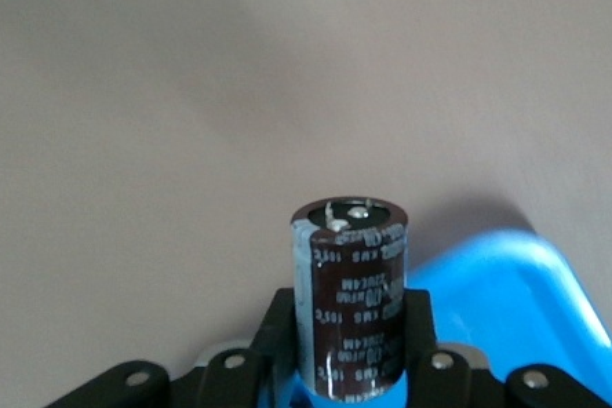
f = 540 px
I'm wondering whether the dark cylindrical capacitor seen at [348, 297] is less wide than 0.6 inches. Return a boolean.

false

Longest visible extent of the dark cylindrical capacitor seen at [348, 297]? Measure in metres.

That's around 0.053 metres.

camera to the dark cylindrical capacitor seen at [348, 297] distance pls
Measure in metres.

The dark cylindrical capacitor seen at [348, 297] sits about 0.133 metres away.

